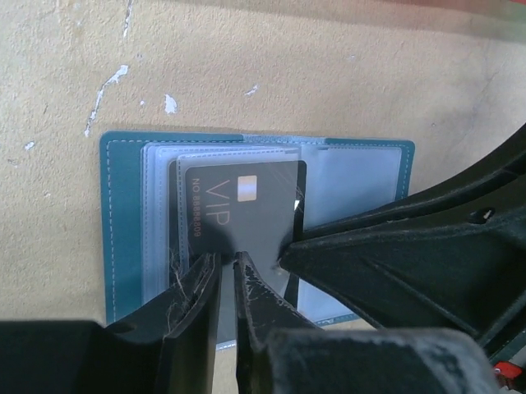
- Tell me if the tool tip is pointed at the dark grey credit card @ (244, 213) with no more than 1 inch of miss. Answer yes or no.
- Yes.
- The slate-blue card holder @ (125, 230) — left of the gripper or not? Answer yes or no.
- Yes.
